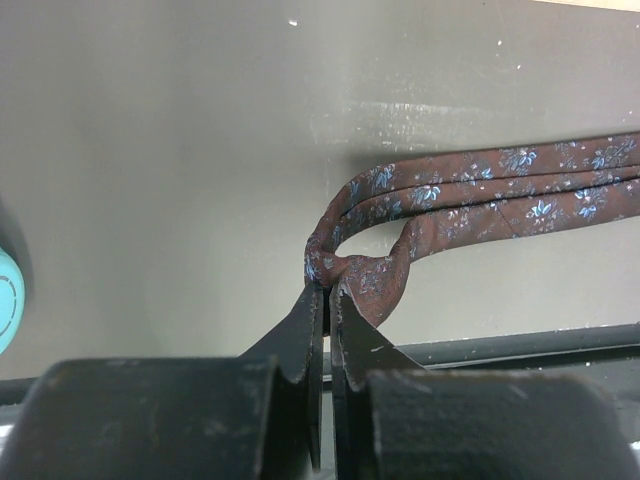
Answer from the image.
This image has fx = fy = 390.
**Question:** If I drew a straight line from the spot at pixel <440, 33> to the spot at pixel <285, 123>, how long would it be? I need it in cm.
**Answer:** Approx. 10.9 cm.

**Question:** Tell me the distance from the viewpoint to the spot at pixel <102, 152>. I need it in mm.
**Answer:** Approx. 223 mm.

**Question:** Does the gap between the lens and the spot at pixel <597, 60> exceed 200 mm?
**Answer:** Yes.

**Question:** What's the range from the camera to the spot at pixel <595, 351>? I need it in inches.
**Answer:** Approx. 15.0 in.

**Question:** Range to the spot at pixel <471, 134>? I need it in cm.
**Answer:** Approx. 26.3 cm.

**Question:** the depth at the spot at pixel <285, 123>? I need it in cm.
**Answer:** Approx. 23.7 cm.

